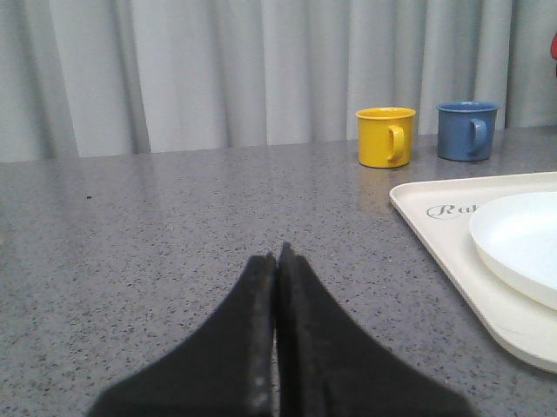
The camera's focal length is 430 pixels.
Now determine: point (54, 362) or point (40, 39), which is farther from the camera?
Point (40, 39)
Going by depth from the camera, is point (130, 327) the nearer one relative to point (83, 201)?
Yes
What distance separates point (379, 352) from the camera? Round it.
Roughly 7cm
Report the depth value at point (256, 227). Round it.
Roughly 41cm
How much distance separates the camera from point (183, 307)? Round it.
Roughly 29cm
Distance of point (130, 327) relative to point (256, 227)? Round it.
Roughly 16cm
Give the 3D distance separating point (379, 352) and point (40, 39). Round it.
Roughly 75cm
